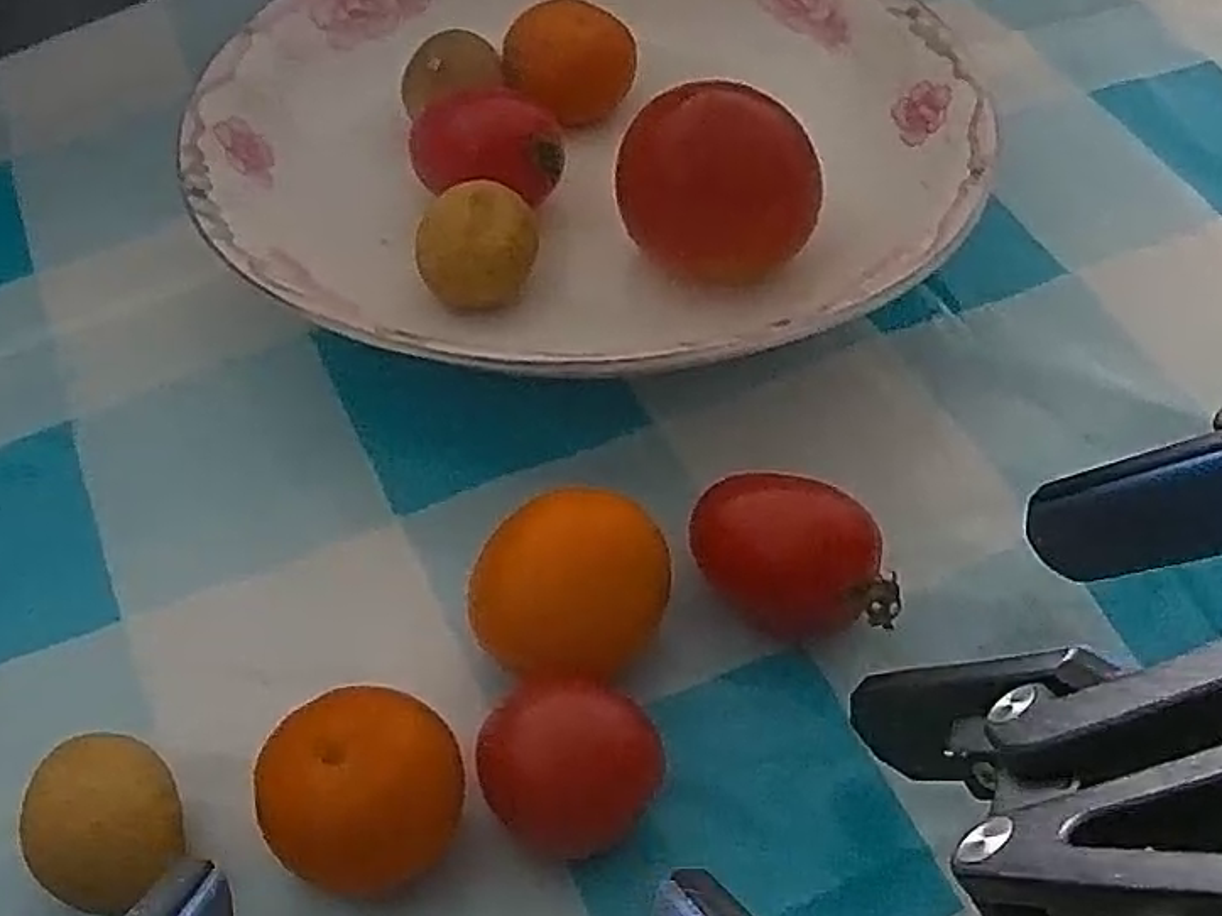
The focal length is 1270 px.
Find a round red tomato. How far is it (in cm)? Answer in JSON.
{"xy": [565, 764], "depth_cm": 18.8}
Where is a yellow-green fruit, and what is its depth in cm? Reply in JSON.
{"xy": [100, 822], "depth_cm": 18.8}
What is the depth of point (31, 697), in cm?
22.6
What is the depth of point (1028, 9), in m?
0.322
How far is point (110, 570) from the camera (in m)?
0.242
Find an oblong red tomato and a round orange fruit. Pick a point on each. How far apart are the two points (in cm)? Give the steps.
Oblong red tomato: pixel (788, 551), depth ≈ 20.5 cm
Round orange fruit: pixel (357, 790), depth ≈ 18.6 cm
Offset in the image plane ≈ 7.9 cm
Depth offset = 20.5 - 18.6 = 1.9 cm
Distance = √(offset in the image plane² + depth offset²) = √(7.9² + 1.9²) = 8.1 cm
